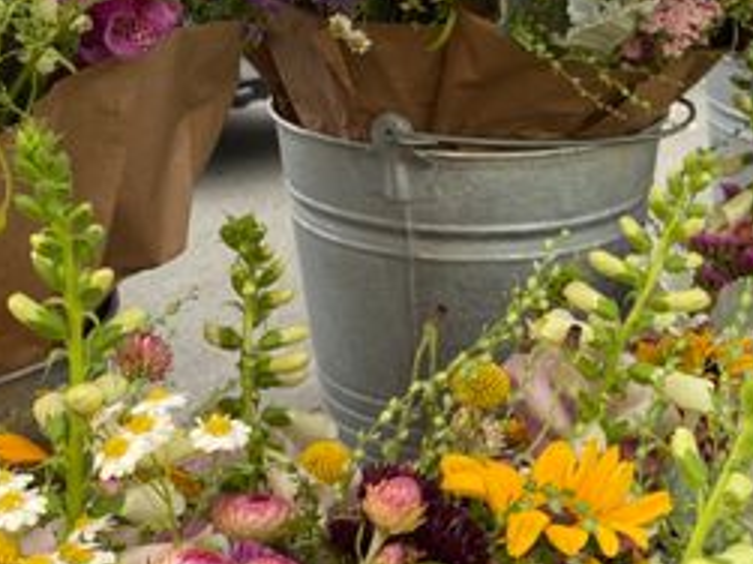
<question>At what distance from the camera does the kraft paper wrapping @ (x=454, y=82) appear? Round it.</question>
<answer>1.5 m</answer>
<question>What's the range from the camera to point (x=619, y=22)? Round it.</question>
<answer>1.5 m</answer>
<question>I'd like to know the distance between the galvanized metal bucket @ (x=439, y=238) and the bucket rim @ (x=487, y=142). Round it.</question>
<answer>0.1 m</answer>
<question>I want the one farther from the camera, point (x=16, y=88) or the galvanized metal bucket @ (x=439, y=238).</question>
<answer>the galvanized metal bucket @ (x=439, y=238)</answer>
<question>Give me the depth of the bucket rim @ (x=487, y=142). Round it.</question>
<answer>1.5 m</answer>
